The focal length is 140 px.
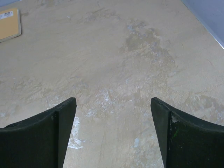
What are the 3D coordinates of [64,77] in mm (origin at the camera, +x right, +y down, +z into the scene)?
(-109, -18, 301)

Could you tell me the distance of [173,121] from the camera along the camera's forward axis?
0.10 metres

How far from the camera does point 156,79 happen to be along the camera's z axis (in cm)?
27.7

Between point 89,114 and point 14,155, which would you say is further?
point 89,114

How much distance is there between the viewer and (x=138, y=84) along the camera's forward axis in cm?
27.7

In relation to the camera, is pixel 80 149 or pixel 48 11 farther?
pixel 48 11

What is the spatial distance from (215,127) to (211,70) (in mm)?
252

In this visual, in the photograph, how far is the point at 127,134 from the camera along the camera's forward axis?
24.5 centimetres

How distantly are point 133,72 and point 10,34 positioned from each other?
0.34m

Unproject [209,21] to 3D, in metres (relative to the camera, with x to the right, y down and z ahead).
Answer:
(0.230, -0.156, 0.328)

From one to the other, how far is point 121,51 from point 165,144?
23.8 cm

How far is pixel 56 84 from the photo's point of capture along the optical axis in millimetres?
297

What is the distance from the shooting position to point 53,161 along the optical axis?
0.10 m

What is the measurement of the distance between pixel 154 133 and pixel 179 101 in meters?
0.08

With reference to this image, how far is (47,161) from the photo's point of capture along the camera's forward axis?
0.284 ft

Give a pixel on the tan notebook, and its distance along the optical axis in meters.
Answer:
(10, 27), 0.364 meters

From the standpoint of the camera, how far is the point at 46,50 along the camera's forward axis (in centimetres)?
33.4

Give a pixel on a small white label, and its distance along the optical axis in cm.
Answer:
[6, 14], 38.2 cm

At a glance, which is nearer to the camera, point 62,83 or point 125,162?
point 125,162
